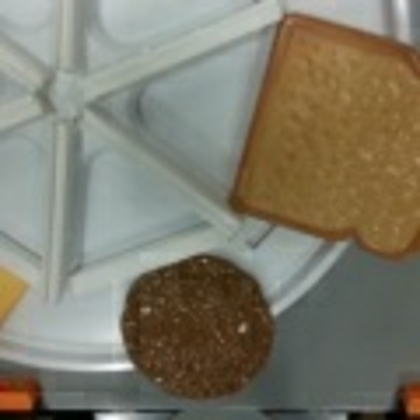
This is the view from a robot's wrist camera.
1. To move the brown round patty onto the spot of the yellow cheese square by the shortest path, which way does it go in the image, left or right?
left
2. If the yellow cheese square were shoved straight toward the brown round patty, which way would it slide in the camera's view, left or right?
right
